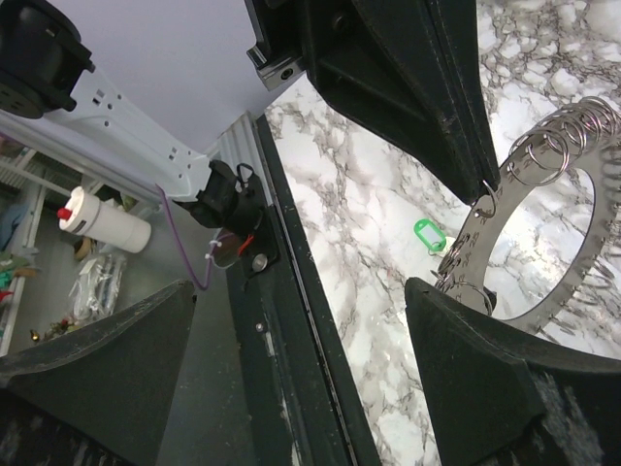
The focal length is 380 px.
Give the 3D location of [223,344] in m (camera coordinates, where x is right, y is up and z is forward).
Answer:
(-0.137, -0.167, 0.584)

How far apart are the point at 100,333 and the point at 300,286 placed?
45.6 centimetres

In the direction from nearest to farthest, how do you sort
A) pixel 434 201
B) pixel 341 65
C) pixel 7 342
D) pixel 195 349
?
pixel 341 65
pixel 434 201
pixel 195 349
pixel 7 342

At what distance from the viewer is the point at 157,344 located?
0.367ft

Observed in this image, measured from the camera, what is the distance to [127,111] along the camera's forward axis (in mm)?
420

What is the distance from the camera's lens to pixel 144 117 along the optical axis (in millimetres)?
441

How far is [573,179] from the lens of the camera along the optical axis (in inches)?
14.78

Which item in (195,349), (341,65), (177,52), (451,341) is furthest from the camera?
(177,52)

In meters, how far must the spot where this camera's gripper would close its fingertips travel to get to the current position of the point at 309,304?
0.38

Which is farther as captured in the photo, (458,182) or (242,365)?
(242,365)

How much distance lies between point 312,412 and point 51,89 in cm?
43.2

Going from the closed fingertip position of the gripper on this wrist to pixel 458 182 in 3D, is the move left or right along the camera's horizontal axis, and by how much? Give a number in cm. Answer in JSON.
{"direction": "right", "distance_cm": 6.0}

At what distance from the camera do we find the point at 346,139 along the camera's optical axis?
59.9cm

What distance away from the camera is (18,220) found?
2.26m

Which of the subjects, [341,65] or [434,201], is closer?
[341,65]

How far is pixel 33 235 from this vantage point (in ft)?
7.14

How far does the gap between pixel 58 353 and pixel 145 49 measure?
73.4cm

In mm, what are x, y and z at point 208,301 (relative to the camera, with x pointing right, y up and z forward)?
(-178, -113, 646)

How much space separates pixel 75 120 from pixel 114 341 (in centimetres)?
38.1

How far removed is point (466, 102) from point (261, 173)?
1.975 feet

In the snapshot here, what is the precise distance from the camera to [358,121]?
15.8 centimetres

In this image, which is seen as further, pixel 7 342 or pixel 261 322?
pixel 7 342

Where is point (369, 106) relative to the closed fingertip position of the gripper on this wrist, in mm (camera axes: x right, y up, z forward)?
(29, 72, 5)

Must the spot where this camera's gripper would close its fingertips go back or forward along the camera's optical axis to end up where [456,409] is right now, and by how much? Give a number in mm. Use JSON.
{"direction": "back", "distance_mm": 52}

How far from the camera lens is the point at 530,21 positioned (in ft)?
1.56

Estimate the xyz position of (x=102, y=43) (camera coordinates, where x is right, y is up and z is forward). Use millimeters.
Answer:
(-362, 329, 646)

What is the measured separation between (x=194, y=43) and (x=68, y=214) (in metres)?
0.42
